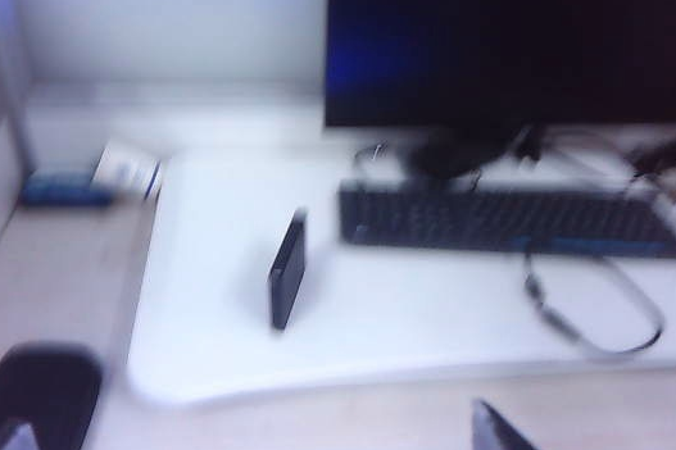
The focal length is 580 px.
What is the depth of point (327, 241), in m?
0.746
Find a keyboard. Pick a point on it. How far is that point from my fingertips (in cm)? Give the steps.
Where the fingertips would meet: pixel (248, 424), depth ~ 9.5 cm
Keyboard: pixel (581, 222), depth ~ 76.3 cm
Forward = object depth - fingertip depth = 76.3 - 9.5 = 66.8 cm
Right of the fingertips ~ 36.9 cm
Down from the fingertips ~ 0.3 cm
Total distance = sqrt(forward**2 + right**2 + down**2) = sqrt(66.8**2 + 36.9**2 + 0.3**2) = 76.3 cm
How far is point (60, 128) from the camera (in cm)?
89.6
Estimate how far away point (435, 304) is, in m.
0.654
